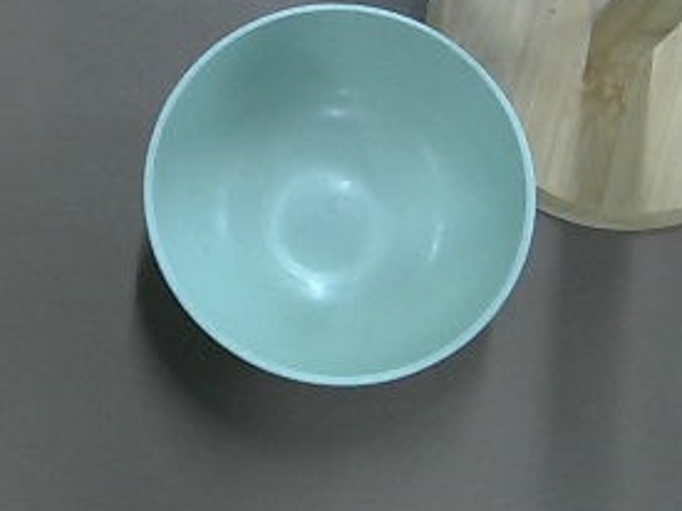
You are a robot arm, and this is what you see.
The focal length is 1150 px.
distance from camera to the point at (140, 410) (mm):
438
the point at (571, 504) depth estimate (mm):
442
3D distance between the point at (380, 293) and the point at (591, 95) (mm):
114
